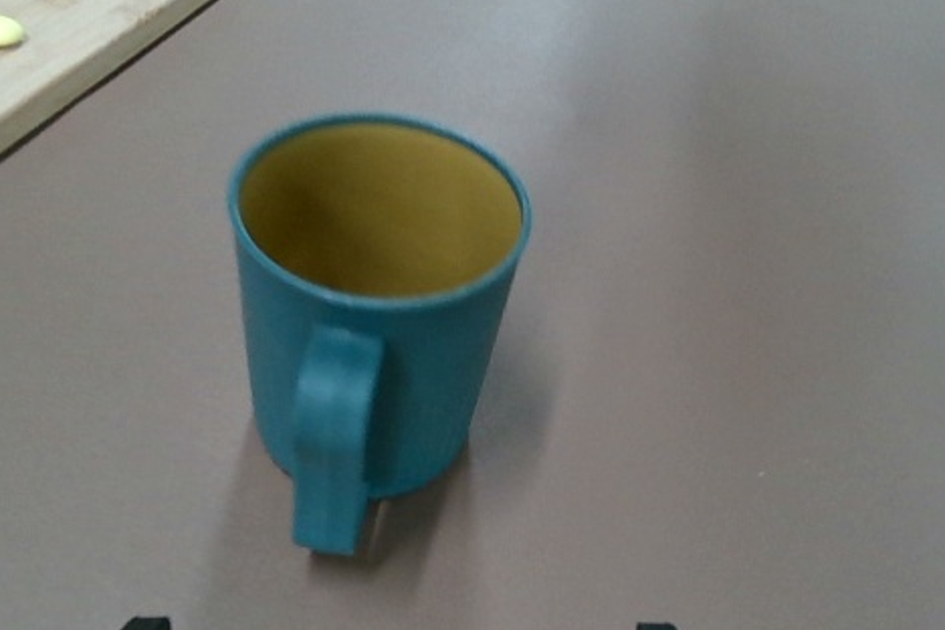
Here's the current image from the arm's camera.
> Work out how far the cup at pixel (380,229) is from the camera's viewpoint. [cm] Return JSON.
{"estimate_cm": 25.8}
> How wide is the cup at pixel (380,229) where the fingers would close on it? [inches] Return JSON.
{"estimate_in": 2.8}
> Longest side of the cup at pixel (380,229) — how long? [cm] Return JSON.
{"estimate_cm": 11.7}
